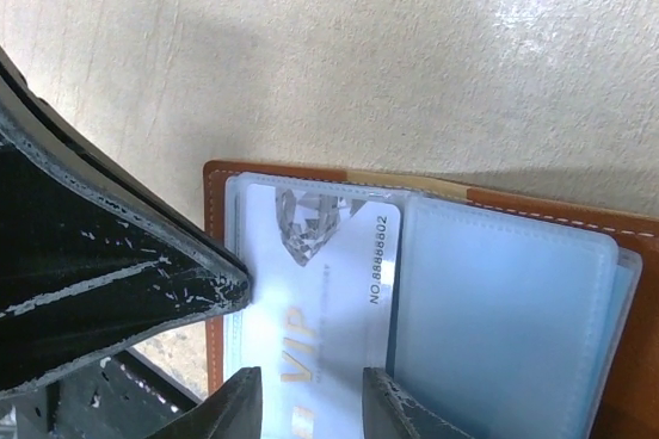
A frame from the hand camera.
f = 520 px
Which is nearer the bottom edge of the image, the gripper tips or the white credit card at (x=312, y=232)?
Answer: the gripper tips
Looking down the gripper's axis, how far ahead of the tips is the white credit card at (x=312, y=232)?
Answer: 3.4 cm
